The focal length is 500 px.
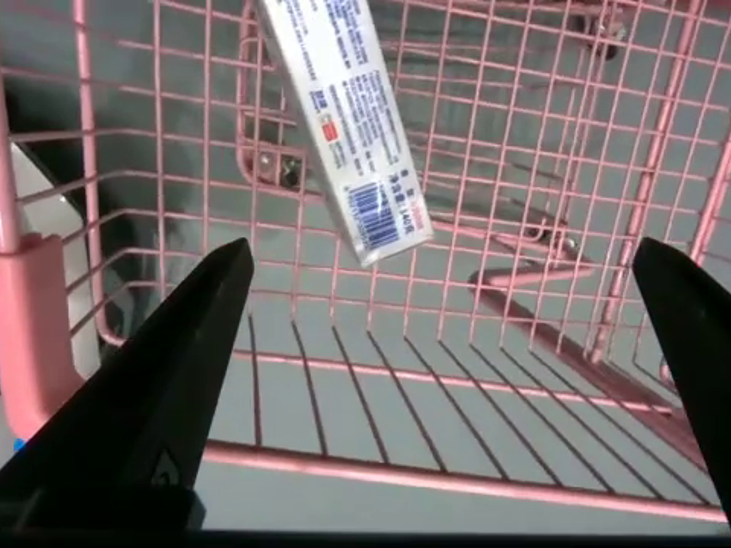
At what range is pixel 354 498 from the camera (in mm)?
1122

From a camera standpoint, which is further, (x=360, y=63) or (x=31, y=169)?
(x=31, y=169)

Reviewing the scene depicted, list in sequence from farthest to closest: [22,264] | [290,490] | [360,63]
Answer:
[290,490] → [360,63] → [22,264]

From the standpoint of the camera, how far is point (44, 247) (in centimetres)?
19.2

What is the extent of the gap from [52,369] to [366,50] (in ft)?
0.59

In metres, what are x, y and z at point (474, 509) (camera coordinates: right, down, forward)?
(0.251, 0.546, 1.149)

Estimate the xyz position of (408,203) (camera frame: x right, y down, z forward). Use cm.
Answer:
(2.1, -3.4, 24.7)

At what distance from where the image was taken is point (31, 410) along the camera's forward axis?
0.19 meters

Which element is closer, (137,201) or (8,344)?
(8,344)

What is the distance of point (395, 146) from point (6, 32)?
83.0 cm

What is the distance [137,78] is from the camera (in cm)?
81.5

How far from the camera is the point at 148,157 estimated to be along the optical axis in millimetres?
862

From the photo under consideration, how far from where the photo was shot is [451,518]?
1.16 metres

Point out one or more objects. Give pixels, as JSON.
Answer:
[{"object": "cart", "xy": [373, 366]}]

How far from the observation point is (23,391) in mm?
190

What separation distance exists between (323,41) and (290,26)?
0.58 inches

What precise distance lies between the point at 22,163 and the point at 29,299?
577 millimetres

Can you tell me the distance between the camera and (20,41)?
2.614 ft
